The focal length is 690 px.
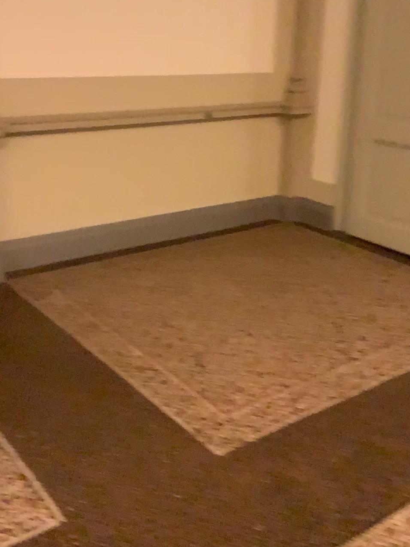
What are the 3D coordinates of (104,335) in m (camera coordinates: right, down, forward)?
(-0.48, 0.29, 3.31)

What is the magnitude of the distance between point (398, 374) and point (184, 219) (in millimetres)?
2226

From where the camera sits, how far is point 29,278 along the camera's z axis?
4.02 metres

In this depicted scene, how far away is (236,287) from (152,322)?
0.66 metres

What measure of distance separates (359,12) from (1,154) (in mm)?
2427

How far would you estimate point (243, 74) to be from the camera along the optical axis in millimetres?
4841

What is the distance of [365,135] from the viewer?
450cm

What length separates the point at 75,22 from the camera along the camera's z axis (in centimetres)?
397

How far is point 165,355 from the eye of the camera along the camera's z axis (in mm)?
3132

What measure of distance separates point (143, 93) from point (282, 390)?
92.4 inches

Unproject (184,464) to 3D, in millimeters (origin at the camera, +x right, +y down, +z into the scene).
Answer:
(-66, 641, 2380)

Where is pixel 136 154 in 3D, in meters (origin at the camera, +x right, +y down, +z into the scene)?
(-0.45, -0.78, 4.51)

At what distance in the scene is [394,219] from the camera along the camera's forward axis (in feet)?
14.6

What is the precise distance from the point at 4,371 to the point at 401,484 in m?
1.64

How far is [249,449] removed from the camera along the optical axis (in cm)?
248

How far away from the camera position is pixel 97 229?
4484 millimetres

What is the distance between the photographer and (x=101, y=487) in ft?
7.40

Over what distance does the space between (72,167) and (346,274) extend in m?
1.81
